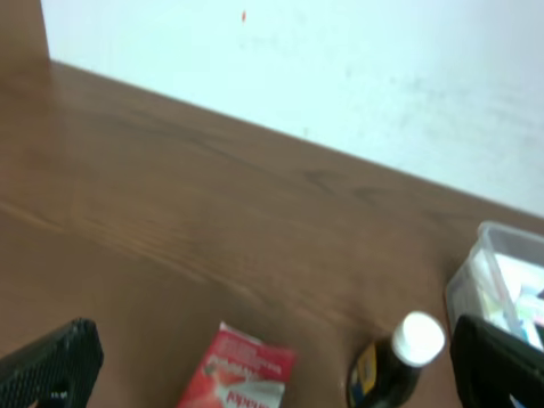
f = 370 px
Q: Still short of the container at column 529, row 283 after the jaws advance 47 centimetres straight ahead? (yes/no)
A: No
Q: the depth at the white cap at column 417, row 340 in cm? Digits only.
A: 25.3
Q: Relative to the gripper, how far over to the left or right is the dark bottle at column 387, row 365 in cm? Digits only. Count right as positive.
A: +8.8
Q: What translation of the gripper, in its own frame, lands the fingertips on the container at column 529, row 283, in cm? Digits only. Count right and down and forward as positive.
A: +29.6, +19.0, +26.3
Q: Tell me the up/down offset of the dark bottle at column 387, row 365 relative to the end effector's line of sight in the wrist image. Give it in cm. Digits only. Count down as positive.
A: +15.4
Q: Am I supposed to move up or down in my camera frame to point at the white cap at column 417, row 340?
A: down
